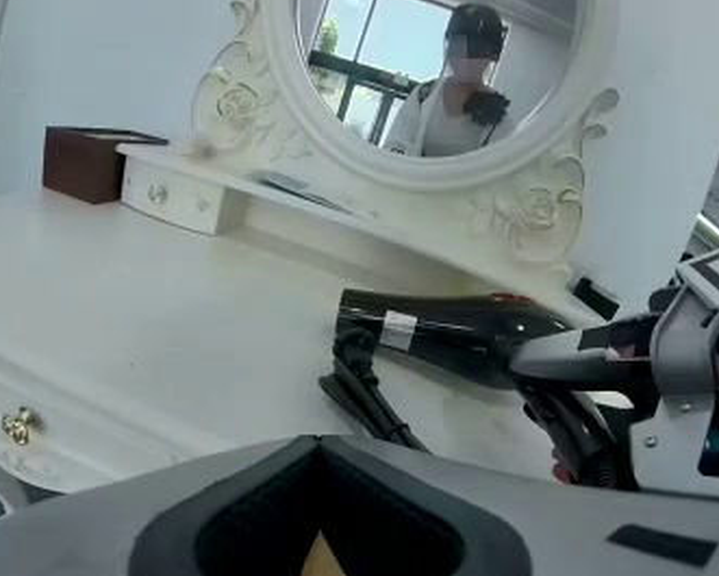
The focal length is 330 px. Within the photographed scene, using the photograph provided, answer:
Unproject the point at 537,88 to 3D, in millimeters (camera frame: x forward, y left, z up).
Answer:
(448, -289, 309)

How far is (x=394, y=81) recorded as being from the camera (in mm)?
465

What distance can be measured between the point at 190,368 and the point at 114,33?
2.239ft

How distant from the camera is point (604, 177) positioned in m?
0.489

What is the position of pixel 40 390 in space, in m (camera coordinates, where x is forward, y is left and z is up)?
(0.169, 0.230, -0.078)

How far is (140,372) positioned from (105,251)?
19.4cm

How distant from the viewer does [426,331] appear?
276 mm

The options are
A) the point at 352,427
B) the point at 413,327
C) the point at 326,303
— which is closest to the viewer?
the point at 352,427

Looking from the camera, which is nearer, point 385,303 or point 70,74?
point 385,303

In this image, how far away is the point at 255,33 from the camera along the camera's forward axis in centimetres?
41.4

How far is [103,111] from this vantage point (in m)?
0.478

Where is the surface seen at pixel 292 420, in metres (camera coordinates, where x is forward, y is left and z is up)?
(0.203, 0.042, -0.087)

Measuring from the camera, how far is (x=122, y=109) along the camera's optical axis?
476mm

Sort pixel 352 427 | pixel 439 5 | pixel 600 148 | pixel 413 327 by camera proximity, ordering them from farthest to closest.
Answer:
pixel 600 148
pixel 439 5
pixel 413 327
pixel 352 427

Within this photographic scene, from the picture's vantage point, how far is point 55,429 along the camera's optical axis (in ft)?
0.628

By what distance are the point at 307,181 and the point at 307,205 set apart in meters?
0.116

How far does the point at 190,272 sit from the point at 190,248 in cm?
6.5

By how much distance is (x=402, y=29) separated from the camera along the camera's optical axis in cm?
43.7

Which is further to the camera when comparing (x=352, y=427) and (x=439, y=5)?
(x=439, y=5)

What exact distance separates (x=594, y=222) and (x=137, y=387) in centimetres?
66.7

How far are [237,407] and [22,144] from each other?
2.958 feet

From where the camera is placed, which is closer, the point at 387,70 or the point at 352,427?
the point at 352,427

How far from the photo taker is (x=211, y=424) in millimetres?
177
